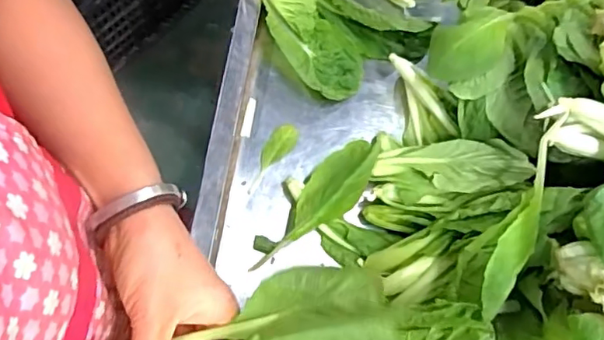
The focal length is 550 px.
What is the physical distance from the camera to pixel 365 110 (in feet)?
1.643

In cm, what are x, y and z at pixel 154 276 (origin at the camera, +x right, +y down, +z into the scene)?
(-8.3, 6.0, 30.7)

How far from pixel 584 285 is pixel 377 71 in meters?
0.256

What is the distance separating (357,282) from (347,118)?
219 millimetres

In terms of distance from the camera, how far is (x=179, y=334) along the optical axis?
0.325 m

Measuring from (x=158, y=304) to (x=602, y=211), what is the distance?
24.4cm

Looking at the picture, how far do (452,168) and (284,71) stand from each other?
0.604ft

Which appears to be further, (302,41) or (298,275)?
(302,41)

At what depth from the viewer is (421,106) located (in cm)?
48.5

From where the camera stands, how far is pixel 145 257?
12.19 inches

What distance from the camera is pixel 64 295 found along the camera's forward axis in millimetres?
244

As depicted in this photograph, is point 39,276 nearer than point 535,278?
Yes

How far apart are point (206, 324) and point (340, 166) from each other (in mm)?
181

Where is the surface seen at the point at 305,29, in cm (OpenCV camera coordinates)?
(0.3, -12.5, 49.1)

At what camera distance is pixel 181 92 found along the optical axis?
140.7cm

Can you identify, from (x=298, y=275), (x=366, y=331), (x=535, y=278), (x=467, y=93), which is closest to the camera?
(x=366, y=331)

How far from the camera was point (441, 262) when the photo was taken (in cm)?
41.6

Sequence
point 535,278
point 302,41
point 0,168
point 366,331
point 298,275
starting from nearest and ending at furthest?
point 0,168, point 366,331, point 298,275, point 535,278, point 302,41

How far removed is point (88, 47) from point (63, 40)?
15mm

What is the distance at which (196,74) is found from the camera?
54.91 inches

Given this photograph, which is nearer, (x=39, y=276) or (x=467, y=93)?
(x=39, y=276)

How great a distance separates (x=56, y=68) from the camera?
32.7 cm

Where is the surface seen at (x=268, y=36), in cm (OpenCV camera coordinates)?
(-3.1, -12.4, 51.4)
